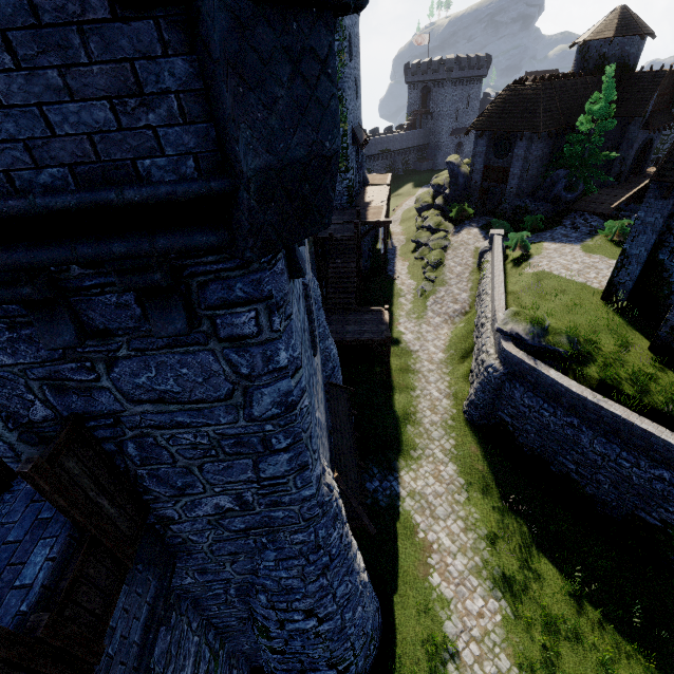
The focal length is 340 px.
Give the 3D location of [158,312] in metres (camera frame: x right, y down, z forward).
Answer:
(-1.60, -0.22, 3.03)

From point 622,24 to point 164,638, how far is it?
50.7m

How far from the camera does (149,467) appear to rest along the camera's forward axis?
4508mm

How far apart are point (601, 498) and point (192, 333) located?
1606 cm

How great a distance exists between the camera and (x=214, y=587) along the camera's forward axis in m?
7.00

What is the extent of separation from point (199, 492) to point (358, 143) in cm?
2950

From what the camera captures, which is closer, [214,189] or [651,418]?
[214,189]

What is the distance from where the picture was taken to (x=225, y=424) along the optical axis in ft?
13.6

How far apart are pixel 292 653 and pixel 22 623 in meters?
7.26

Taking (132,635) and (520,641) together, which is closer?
(132,635)

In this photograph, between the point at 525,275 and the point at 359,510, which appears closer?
the point at 359,510

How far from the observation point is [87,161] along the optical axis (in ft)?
6.61

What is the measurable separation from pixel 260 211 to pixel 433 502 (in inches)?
616

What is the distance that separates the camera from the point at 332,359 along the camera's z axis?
49.6ft

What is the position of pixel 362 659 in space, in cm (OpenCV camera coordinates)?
(73, 913, 956)

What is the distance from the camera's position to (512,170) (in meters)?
30.2

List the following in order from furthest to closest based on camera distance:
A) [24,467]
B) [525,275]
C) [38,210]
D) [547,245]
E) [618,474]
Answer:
[547,245] → [525,275] → [618,474] → [24,467] → [38,210]

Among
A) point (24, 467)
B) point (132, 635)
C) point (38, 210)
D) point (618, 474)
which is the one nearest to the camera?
point (38, 210)

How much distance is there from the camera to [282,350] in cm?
370

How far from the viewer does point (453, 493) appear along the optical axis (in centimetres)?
1502

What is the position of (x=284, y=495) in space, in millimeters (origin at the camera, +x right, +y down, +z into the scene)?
(-805, 2445, 5199)

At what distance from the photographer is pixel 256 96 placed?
6.14ft

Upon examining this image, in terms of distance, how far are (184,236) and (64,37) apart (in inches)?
43.0
